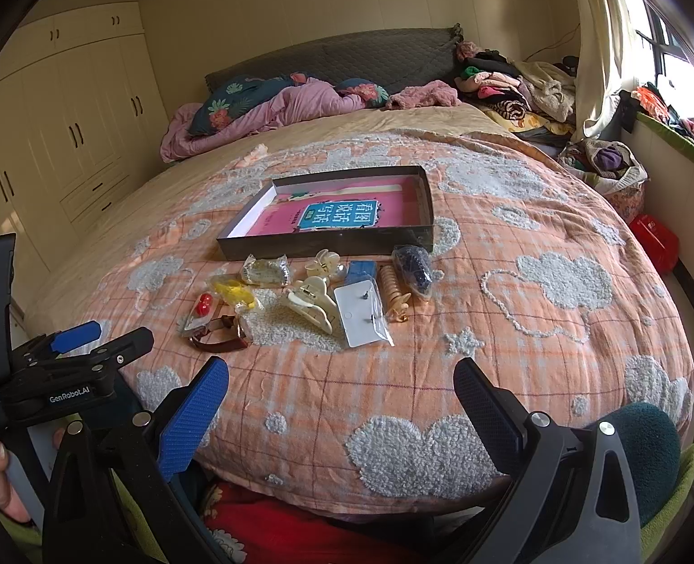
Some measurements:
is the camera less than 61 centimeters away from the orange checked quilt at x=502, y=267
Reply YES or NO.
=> YES
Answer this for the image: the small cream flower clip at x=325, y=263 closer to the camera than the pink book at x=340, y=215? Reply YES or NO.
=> YES
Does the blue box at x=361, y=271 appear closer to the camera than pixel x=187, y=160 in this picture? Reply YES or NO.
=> YES
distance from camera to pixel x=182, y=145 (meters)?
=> 1.367 meters
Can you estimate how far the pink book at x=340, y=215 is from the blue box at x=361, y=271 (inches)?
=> 6.3 inches
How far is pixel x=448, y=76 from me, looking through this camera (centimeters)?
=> 152.3 centimeters
